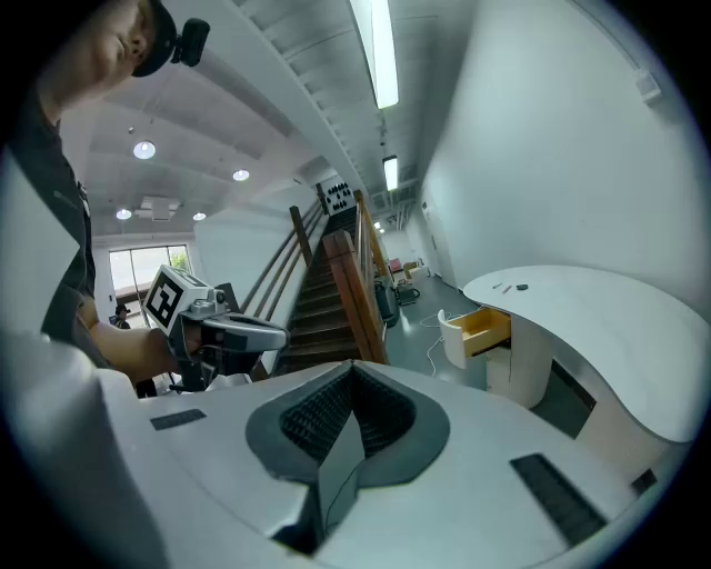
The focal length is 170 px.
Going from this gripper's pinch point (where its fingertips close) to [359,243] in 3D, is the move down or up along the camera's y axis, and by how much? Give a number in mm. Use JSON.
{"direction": "up", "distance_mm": 425}

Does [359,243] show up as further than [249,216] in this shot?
No

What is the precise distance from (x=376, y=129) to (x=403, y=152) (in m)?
0.877

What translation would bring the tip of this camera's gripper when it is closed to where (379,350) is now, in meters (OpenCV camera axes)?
(0.171, 0.440, 1.007)

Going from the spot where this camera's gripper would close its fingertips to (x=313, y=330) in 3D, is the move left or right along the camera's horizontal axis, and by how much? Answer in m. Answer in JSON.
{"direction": "left", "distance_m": 0.511}

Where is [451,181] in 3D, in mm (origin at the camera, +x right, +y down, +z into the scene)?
(1171, -1206, 1720)

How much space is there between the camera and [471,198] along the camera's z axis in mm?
1418

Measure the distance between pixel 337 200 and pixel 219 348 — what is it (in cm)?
697.3

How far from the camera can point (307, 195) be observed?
4399mm

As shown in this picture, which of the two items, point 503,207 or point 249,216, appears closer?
point 503,207

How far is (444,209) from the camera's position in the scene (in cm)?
227.9

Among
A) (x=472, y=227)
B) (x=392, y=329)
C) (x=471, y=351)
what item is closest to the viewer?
(x=471, y=351)

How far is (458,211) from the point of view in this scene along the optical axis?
1860 mm

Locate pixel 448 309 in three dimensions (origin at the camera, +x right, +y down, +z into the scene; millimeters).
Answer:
(1399, 447, 2336)

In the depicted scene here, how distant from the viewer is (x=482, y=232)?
1.446m

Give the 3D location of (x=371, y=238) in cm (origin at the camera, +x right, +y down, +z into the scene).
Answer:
(29.1, -77.6, 305.6)

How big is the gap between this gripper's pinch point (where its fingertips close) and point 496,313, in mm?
994

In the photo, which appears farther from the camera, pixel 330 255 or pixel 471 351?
pixel 330 255

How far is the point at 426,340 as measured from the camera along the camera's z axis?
5.836 ft

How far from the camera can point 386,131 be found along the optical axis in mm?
1720

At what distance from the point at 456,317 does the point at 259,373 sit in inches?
98.01

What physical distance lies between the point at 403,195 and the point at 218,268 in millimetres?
4186

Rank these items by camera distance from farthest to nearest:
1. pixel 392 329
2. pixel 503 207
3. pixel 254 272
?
pixel 392 329 > pixel 254 272 > pixel 503 207

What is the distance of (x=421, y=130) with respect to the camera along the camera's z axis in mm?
1807

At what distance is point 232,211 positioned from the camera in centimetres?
189.5

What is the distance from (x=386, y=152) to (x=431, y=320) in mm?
2624

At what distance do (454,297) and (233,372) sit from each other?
3.133 meters
